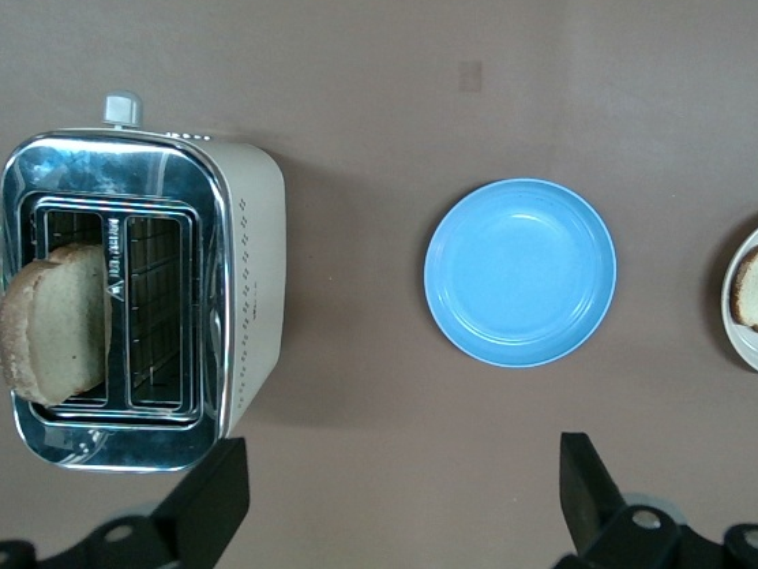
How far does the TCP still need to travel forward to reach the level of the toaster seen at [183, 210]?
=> The toaster seen at [183, 210] is 19.7 cm ahead.
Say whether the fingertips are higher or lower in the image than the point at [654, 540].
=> The fingertips are higher in the image.
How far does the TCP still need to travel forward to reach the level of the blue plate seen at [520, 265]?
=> The blue plate seen at [520, 265] is 39.2 cm ahead.
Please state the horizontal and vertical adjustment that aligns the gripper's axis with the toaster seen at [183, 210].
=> To center the toaster seen at [183, 210] on the tool axis, the gripper moves 16.4 cm left and 7.0 cm up.
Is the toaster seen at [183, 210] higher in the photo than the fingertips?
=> Yes.
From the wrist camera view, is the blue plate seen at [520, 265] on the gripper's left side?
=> no
